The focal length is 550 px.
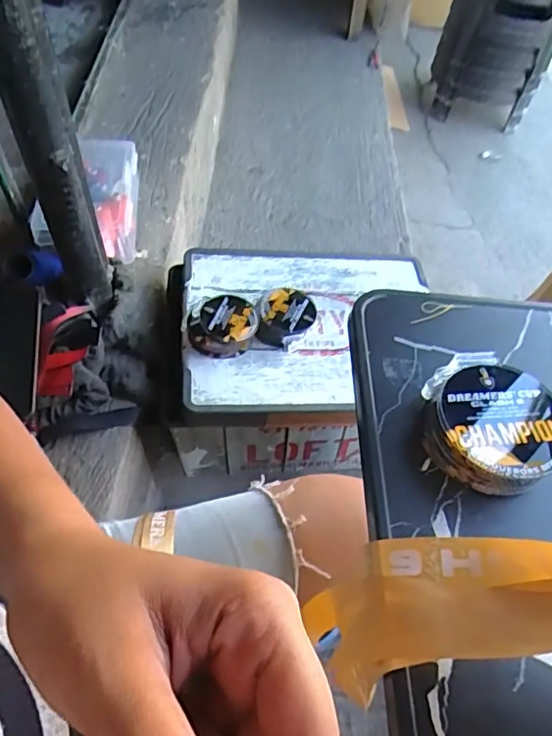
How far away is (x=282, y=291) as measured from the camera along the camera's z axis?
72.9cm

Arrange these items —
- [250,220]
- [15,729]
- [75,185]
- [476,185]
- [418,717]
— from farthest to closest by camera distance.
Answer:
1. [476,185]
2. [250,220]
3. [75,185]
4. [15,729]
5. [418,717]

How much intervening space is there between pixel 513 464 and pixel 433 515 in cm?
5.0

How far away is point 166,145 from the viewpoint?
3.221 feet

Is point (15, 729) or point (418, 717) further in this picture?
point (15, 729)

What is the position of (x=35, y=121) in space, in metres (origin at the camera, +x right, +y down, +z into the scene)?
(-0.231, -0.237, 0.534)

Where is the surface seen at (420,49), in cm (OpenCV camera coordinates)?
(51.7, -114.3, 200.4)

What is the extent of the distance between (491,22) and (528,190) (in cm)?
47.4

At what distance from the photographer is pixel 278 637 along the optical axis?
0.140 m

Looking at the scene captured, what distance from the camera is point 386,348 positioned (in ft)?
1.210

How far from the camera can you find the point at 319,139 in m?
1.338

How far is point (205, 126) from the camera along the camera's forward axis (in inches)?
44.05

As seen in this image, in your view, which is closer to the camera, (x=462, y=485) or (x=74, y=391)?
(x=462, y=485)

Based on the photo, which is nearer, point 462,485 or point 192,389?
point 462,485

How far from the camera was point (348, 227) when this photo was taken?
118.8cm

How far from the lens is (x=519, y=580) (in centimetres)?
25.0

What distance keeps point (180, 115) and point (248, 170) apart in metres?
0.271

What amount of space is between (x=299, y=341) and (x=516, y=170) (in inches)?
53.76

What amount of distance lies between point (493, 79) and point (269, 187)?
36.94 inches

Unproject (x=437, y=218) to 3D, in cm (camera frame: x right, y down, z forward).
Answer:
(45.2, -41.9, 155.0)

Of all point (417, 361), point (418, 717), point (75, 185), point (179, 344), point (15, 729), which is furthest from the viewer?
point (179, 344)

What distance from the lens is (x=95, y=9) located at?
4.186 feet

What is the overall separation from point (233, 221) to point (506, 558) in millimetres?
1007
